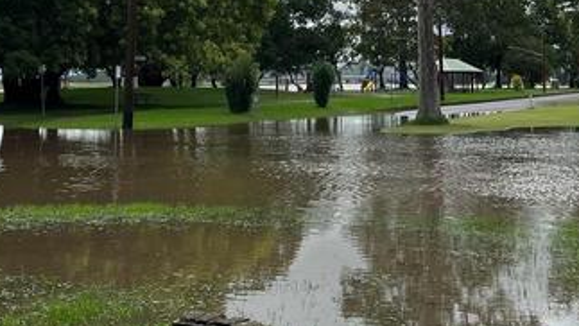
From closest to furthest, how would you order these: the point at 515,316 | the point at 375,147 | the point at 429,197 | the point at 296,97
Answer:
the point at 515,316 < the point at 429,197 < the point at 375,147 < the point at 296,97

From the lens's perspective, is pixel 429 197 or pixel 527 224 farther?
pixel 429 197

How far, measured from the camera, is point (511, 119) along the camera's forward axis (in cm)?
3849

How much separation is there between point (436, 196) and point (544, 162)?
6769 mm

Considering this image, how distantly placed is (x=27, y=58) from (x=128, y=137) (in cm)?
1052

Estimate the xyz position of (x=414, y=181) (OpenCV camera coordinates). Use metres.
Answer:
(2.33, 0.34, 16.28)

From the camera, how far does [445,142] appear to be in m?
26.8

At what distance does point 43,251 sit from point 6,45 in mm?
29712

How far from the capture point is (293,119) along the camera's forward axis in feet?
140

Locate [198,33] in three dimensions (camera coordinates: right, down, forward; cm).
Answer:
(-479, -680, 4506)

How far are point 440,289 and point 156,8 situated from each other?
118 ft

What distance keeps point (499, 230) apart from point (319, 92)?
41434 millimetres

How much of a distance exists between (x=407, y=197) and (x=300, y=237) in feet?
12.8

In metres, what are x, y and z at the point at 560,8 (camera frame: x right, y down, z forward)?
(23.56, -13.51, 75.42)

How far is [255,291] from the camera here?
25.6 feet

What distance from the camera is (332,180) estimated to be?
1670 cm

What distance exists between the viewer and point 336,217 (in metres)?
12.0

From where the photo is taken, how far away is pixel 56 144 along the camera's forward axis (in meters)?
25.7

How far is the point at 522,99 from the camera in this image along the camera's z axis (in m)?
70.0

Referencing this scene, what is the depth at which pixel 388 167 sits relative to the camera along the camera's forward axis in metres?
19.1

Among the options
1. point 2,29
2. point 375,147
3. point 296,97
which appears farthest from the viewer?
point 296,97

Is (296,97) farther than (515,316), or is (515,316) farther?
(296,97)
